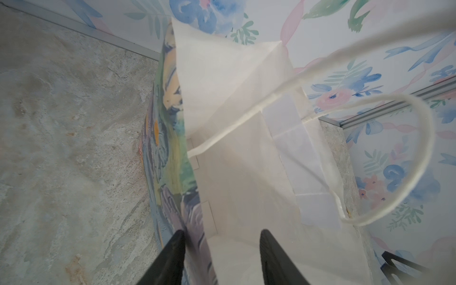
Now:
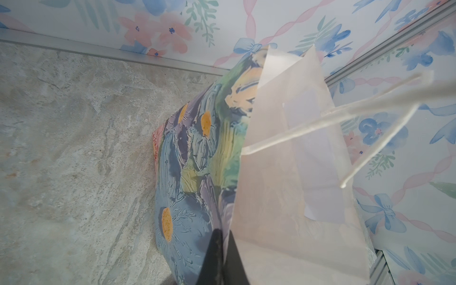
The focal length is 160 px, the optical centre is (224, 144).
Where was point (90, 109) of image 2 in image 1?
[138, 98]
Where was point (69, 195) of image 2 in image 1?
[106, 161]
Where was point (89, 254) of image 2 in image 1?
[108, 216]
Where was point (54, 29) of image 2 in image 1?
[127, 34]
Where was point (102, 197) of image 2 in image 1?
[129, 171]
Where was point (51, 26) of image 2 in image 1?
[126, 32]
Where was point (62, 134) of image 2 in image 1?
[113, 112]
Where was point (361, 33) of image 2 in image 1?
[392, 79]
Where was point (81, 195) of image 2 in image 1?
[114, 164]
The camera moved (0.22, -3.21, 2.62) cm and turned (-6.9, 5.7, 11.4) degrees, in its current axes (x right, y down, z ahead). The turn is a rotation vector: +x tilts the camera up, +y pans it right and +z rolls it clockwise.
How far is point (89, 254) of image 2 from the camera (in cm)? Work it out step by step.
Same point in image 1: (108, 216)
Lens distortion: small, but non-square pixels can throw off triangulation
Depth ≈ 23.5 cm
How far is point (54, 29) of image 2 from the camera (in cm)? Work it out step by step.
Same point in image 1: (127, 34)
Lens distortion: small, but non-square pixels can throw off triangulation
Depth ≈ 28.9 cm
